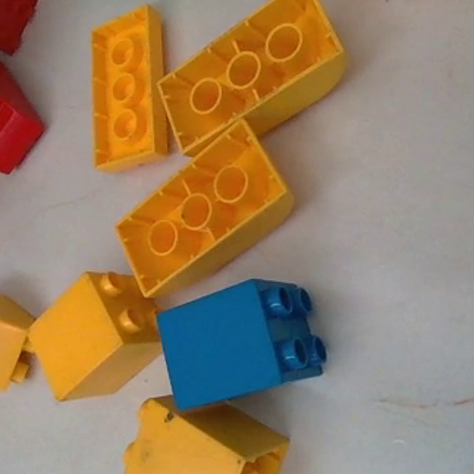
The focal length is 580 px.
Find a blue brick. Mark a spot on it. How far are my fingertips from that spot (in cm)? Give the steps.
Where the fingertips would meet: pixel (202, 444), depth ≈ 9.4 cm
Blue brick: pixel (237, 341), depth ≈ 17.2 cm
Ahead = object depth - fingertip depth = 17.2 - 9.4 = 7.8 cm
Right of the fingertips ≈ 1.2 cm
Down from the fingertips ≈ -0.3 cm
Distance = sqrt(ahead^2 + right^2 + down^2) = sqrt(7.8^2 + 1.2^2 + (-0.3)^2) = 7.9 cm
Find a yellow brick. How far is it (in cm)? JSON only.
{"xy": [201, 465], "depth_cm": 17.4}
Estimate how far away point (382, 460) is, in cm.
17.5
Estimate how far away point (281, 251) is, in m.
0.202
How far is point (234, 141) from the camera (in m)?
0.194
